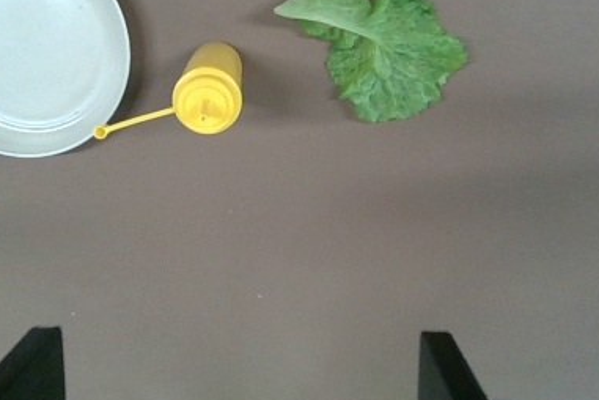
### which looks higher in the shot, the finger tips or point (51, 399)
The finger tips are higher in the shot.

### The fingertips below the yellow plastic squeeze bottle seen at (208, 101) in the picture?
Yes.

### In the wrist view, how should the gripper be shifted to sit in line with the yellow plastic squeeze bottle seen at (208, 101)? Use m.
Just 0.040 meters to the left and 0.046 meters up.

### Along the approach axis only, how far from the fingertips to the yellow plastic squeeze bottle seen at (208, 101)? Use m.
0.255 meters more.

